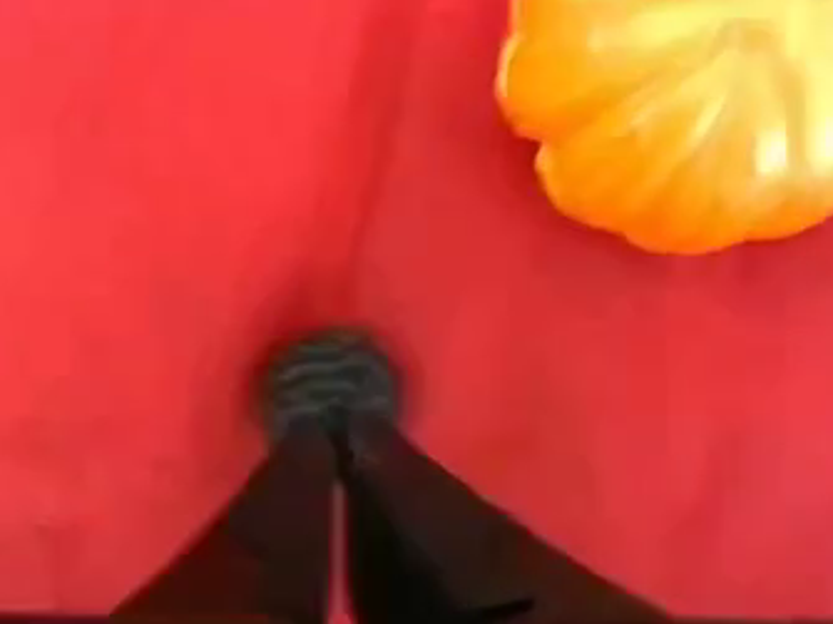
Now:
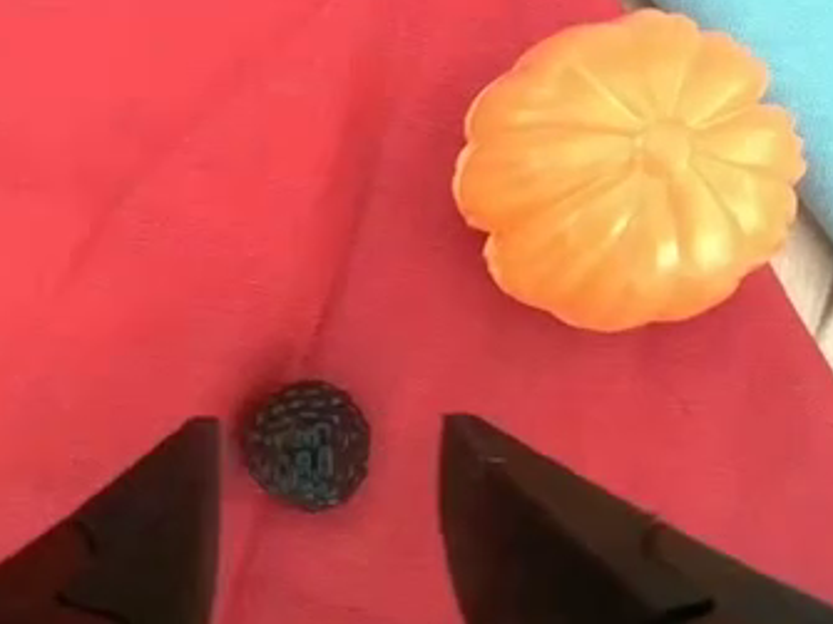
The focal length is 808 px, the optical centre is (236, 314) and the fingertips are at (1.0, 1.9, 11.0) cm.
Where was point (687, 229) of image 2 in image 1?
[797, 120]
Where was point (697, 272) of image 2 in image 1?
[809, 174]
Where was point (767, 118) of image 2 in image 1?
out of view
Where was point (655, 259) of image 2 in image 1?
[753, 161]
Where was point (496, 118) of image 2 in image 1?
out of view
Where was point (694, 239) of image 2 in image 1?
[807, 133]
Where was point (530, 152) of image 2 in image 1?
[592, 35]
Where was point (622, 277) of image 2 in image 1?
[710, 186]
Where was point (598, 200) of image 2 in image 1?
[678, 89]
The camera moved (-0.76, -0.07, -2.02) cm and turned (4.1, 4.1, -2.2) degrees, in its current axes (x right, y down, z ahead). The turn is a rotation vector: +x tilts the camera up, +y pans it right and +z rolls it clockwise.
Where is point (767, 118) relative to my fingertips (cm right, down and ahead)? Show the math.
Match in image 1: out of view, so can't triangulate
Depth by eye ≈ 11.7 cm
Right of the camera = (x − centre x) × depth / focal length = (767 − 236) × 11.7 / 808 = 7.7 cm
Down from the camera = (y − centre y) × depth / focal length = (118 − 314) × 11.7 / 808 = -2.8 cm
From the fingertips = (right, down, depth) − fingertips = (7.7, -2.8, 11.7) − (1.0, 1.9, 11.0) = (6.7, -4.7, 0.7) cm
Between the fingers? no
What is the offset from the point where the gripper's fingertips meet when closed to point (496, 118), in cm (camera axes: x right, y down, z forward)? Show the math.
Match in image 1: out of view, so can't triangulate
Depth by eye ≈ 12.9 cm
Right of the camera = (x − centre x) × depth / focal length = (496 − 236) × 12.9 / 808 = 4.2 cm
Down from the camera = (y − centre y) × depth / focal length = (118 − 314) × 12.9 / 808 = -3.1 cm
From the fingertips = (right, down, depth) − fingertips = (4.2, -3.1, 12.9) − (1.0, 1.9, 11.0) = (3.2, -5.0, 1.9) cm
Between the fingers? no
